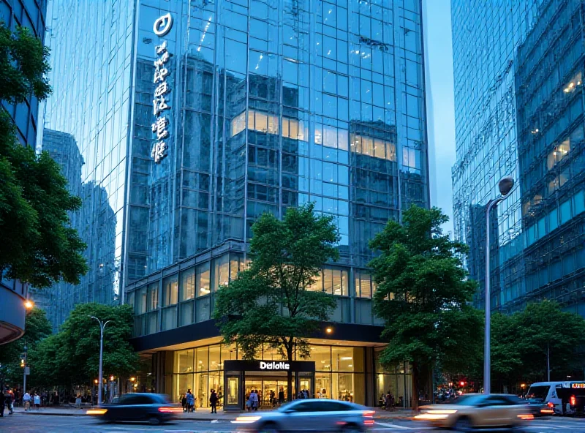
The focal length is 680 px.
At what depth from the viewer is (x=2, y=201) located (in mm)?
15617

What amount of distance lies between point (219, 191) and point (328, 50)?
71.5 feet

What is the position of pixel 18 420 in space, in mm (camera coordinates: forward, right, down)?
(40844, -16494, 12266)

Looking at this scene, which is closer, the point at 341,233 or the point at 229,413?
the point at 229,413

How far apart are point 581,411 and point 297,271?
21327 millimetres

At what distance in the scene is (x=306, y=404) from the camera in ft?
73.3

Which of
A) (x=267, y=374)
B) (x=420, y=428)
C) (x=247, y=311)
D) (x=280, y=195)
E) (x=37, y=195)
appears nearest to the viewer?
(x=37, y=195)

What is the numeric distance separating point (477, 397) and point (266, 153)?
165ft

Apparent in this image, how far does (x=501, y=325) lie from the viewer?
69.0 m

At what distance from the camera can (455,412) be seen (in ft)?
75.9

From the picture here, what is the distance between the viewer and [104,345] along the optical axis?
6359 centimetres

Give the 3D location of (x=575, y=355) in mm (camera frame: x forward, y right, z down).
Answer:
(68312, 28470, 13959)

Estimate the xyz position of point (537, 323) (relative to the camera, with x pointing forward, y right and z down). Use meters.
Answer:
(66.75, 24.15, 10.54)

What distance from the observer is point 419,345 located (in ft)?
148

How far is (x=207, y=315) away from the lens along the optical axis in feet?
173

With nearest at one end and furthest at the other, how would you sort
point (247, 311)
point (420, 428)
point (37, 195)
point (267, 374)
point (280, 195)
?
1. point (37, 195)
2. point (420, 428)
3. point (247, 311)
4. point (267, 374)
5. point (280, 195)

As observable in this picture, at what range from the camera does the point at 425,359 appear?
46.1 metres

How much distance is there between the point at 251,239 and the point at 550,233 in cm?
4477

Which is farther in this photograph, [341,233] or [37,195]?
[341,233]

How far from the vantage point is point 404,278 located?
4675 centimetres

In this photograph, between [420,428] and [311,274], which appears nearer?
[420,428]

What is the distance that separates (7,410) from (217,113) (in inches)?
1434

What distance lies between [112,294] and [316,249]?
129ft
